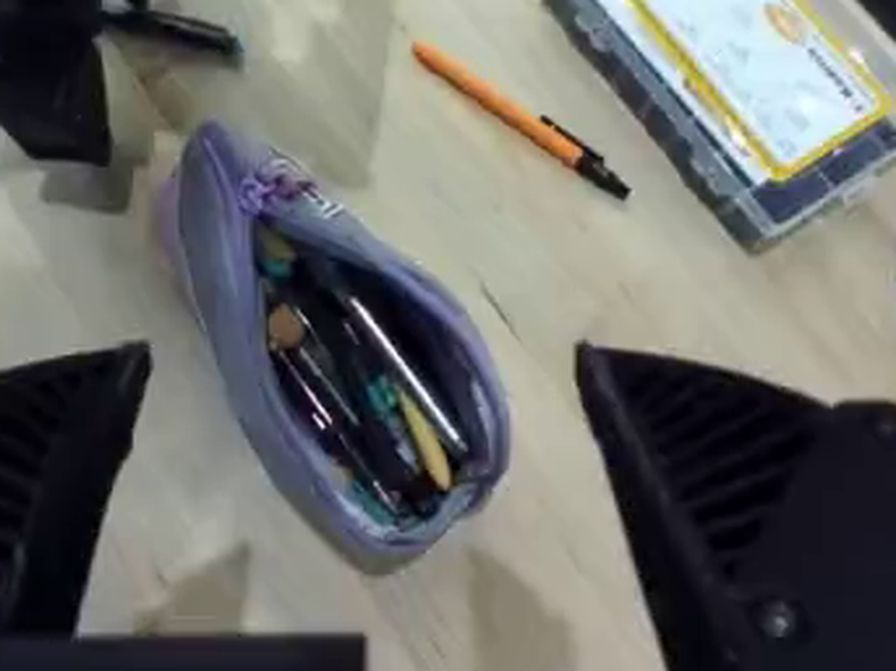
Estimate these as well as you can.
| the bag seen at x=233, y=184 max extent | 8.1 inches |
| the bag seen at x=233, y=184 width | 3.9 inches |
